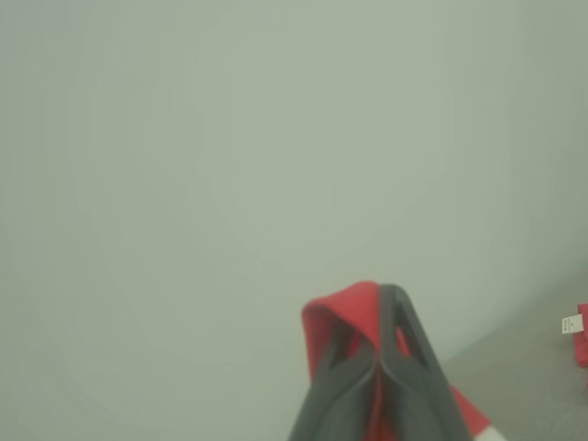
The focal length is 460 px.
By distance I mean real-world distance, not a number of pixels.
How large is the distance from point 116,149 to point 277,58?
22.6 centimetres

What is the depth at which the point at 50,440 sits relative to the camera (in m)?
0.53

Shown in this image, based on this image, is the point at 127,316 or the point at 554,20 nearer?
the point at 127,316

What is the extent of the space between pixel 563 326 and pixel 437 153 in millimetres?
344

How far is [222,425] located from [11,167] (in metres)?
0.39

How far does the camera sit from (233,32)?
1.893 feet

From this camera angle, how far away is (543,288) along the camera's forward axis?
904 mm

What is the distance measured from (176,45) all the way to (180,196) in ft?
0.56

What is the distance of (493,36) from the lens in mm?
769

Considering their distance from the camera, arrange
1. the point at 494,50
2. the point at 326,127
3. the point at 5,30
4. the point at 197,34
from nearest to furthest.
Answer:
the point at 5,30 < the point at 197,34 < the point at 326,127 < the point at 494,50

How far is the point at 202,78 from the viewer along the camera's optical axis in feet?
1.86

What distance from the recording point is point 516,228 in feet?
2.81

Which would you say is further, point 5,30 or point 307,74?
point 307,74

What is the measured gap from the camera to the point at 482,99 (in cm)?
77.8

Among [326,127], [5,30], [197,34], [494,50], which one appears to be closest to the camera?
[5,30]

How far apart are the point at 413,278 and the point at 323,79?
35.7cm

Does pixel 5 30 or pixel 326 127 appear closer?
pixel 5 30

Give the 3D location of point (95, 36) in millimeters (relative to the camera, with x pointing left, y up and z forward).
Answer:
(200, 189, 511)

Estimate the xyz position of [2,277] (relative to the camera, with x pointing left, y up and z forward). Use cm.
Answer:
(28.7, -5.8, 50.6)

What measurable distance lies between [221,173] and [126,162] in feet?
0.35

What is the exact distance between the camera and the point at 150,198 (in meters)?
0.56

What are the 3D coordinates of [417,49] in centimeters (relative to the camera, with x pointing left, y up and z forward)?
(-19.4, 27.2, 70.3)

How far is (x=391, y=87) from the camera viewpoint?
2.268 feet
